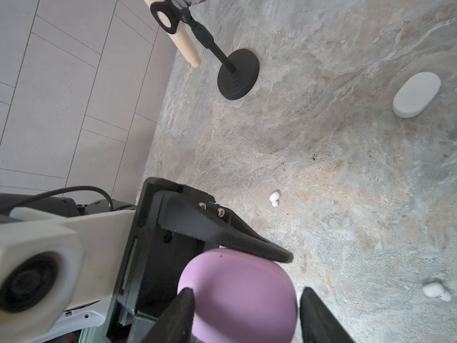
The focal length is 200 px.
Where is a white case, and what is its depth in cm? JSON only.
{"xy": [416, 94], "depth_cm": 29.6}
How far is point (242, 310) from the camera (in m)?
0.093
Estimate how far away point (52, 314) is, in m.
0.080
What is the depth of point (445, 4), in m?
0.308
